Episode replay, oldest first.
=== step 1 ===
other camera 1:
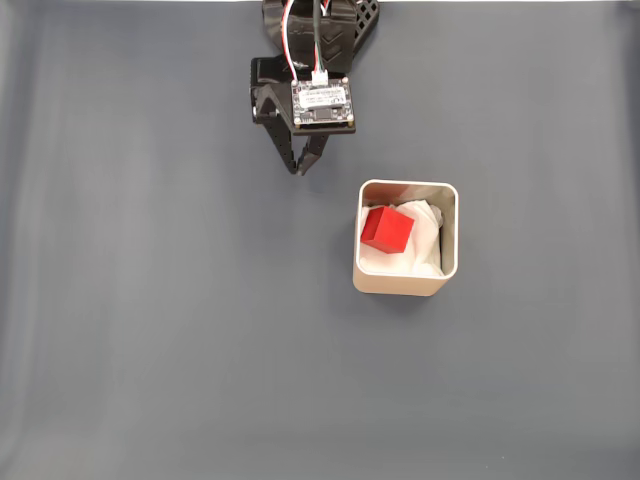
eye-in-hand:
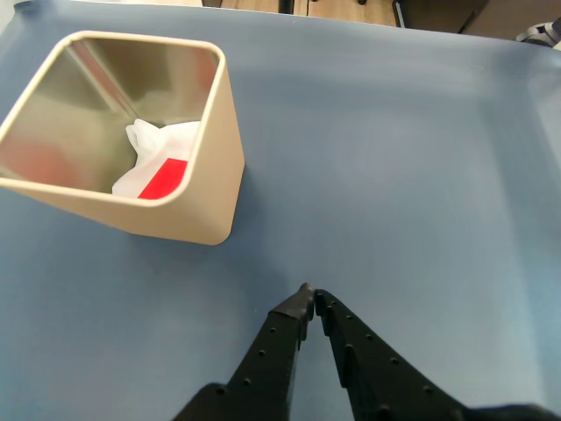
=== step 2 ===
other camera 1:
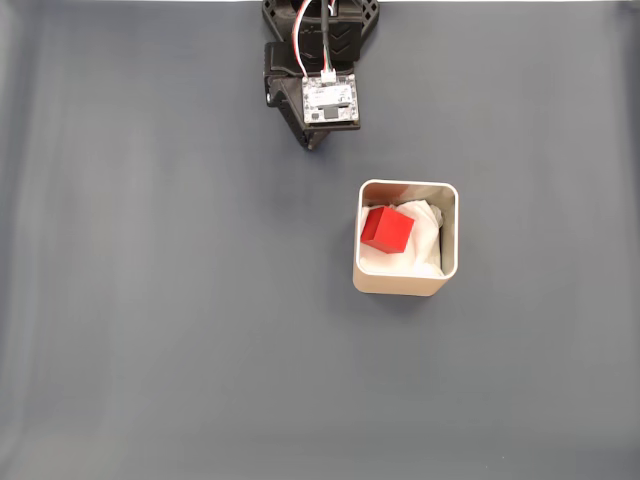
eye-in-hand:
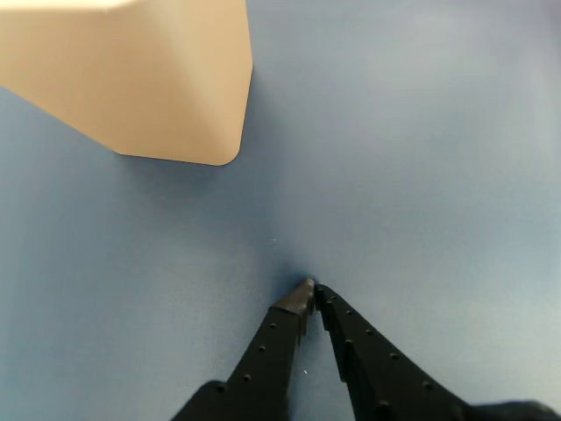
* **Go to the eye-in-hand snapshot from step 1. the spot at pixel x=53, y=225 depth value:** 19.1 centimeters.
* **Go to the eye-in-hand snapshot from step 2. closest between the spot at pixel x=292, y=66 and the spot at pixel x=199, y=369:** The spot at pixel x=199, y=369.
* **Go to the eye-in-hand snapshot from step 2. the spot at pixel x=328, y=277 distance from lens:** 15.6 centimeters.
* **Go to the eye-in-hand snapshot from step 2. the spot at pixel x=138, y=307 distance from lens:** 16.5 centimeters.
